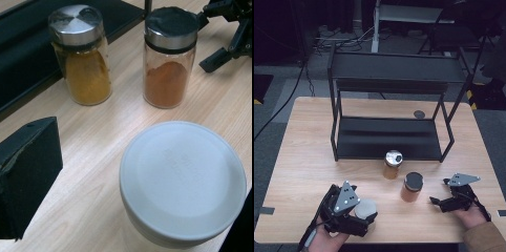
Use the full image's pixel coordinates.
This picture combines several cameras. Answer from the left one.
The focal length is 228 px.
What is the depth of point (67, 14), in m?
0.201
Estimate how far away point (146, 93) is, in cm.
25.9
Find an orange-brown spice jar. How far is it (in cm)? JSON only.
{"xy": [169, 58], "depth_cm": 20.9}
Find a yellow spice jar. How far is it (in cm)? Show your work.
Location: (81, 56)
Edges: (57, 59), (105, 51)
Span in the image = √((105 - 57)² + (59 - 51)²) = 49 px
Real span ≈ 4.7 cm
Depth = focal length · real span / span in the image = 228 · 4.7 / 49 = 21.9 cm
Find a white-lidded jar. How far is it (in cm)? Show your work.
Location: (182, 182)
Edges: (149, 128), (213, 236)
Span in the image = √((213 - 149)² + (236 - 128)²) = 126 px
Real span ≈ 4.8 cm
Depth = focal length · real span / span in the image = 228 · 4.8 / 126 = 8.7 cm
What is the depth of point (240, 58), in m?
0.324
